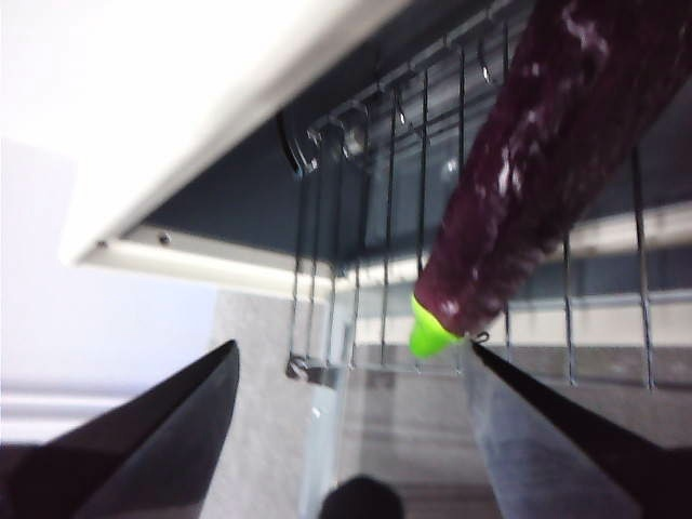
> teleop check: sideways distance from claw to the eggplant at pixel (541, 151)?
right by 5.3 centimeters
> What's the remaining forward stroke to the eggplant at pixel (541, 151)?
2.4 centimeters
